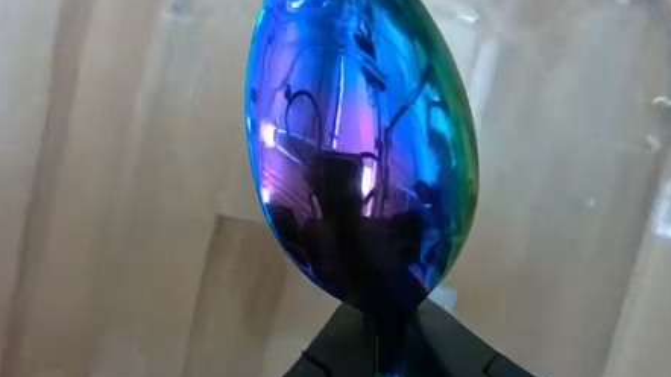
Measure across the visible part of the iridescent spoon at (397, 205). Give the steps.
Real size ~ 3.7 cm
Edges: (280, 241), (476, 182)
Size in the image = sqrt((476 - 280)**2 + (241 - 182)**2) = 205 px
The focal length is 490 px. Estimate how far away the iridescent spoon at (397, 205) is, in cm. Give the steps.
Distance = focal length * real size / size in the image = 490 * 3.7 / 205 = 8.8 cm
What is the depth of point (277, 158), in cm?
8.5
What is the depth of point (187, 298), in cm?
13.4
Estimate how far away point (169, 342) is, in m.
0.135
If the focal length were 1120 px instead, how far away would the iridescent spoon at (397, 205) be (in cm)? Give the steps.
Distance = focal length * real size / size in the image = 1120 * 3.7 / 205 = 20.2 cm
